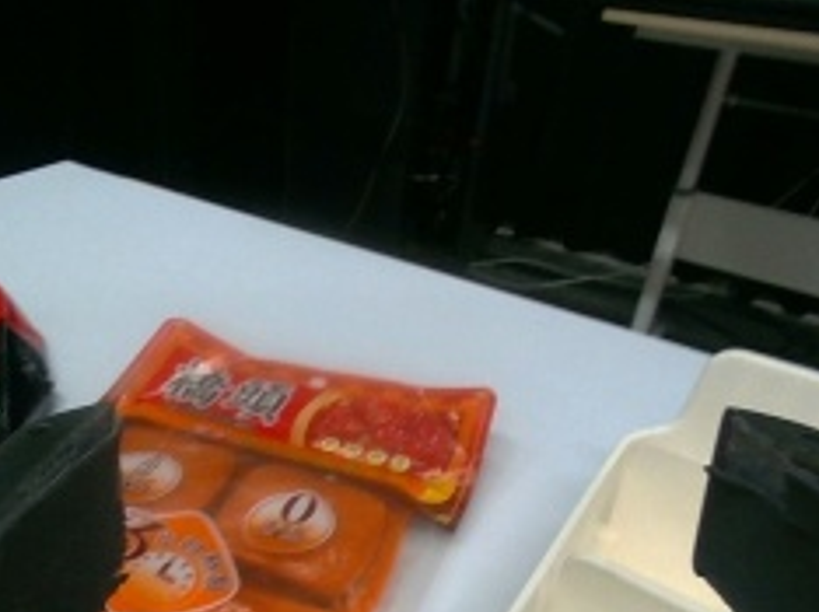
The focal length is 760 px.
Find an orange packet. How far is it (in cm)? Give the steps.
Pixel: (383, 431)
Edge pixels: (144, 347), (482, 462)
Span in the image = √((482 − 144)² + (462 − 347)²) = 357 px
Actual span ≈ 18.5 cm
Distance from the camera = focal length × actual span ÷ span in the image = 760 × 18.5 ÷ 357 = 39.4 cm
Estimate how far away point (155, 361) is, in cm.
39.9
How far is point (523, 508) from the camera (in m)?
0.347
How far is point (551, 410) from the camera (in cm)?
41.7
